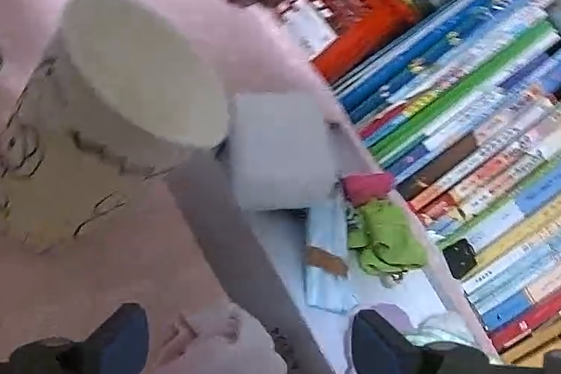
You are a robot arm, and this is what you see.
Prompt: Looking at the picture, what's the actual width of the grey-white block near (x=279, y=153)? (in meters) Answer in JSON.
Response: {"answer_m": 0.060}

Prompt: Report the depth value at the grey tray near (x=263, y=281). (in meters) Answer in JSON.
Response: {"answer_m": 0.273}

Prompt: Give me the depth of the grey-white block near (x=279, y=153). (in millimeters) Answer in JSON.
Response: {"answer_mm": 311}

